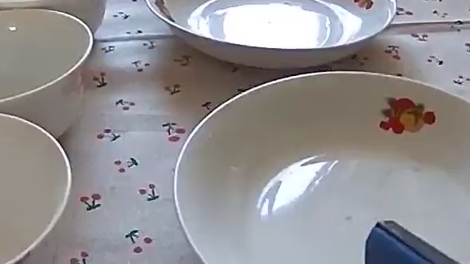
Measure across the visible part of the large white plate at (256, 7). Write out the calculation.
Physical size ≈ 18.1 cm
Edges: (147, 3), (395, 12)
Size in pixels = sqrt((395 - 147)^2 + (12 - 3)^2) = 248 px
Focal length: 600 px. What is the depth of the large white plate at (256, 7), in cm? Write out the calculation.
Depth = focal length * physical size / size in pixels = 600 * 18.1 / 248 = 43.8 cm
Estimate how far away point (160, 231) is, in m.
0.283
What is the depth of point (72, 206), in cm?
29.7
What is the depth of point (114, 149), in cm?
33.7
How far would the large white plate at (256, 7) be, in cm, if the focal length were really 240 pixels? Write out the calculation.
Depth = focal length * physical size / size in pixels = 240 * 18.1 / 248 = 17.5 cm
